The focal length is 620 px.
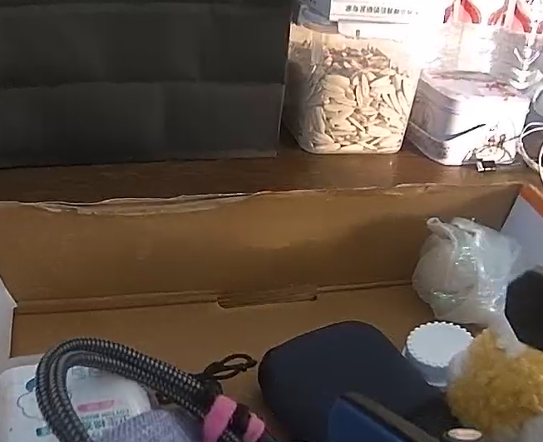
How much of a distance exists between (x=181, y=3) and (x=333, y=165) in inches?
7.03

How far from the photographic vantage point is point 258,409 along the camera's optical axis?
0.949 ft

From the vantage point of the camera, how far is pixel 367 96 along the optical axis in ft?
1.66

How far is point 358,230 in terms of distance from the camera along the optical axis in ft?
1.15

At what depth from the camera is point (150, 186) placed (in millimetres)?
456

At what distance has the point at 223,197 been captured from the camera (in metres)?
0.32

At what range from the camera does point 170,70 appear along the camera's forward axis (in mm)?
457

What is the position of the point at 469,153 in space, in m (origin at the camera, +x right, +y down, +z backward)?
(0.181, -0.061, -0.543)

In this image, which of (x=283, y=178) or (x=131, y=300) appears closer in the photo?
(x=131, y=300)

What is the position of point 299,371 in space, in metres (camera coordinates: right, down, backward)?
(0.014, 0.067, -0.276)

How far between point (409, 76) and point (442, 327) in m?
0.26

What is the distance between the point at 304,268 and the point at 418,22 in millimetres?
225

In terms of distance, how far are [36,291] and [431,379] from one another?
0.21 m

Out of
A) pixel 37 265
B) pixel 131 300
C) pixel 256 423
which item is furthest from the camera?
pixel 131 300

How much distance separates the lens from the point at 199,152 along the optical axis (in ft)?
1.63

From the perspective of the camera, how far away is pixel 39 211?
0.29 metres

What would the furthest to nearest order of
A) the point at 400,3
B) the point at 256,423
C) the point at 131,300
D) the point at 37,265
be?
the point at 400,3
the point at 131,300
the point at 37,265
the point at 256,423

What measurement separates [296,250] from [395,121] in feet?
0.75

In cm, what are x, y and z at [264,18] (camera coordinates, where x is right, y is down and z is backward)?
(-0.1, -15.1, -45.1)

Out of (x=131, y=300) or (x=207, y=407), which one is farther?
(x=131, y=300)

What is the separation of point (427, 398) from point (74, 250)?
18.8cm

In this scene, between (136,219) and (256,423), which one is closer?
(256,423)

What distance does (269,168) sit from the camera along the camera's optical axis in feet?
1.62
